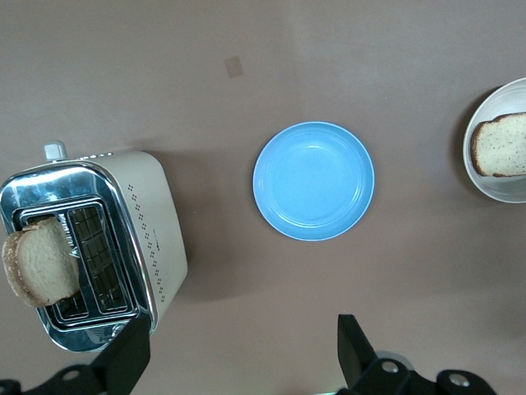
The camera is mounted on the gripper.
Input: From the wrist camera's view, if the gripper slides left, is it moving away from or toward the toaster? Return JSON.
Output: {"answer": "toward"}
Input: In a 180-degree rotated copy of this photo, is the gripper to the left of the toaster? Return JSON.
Output: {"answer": "yes"}
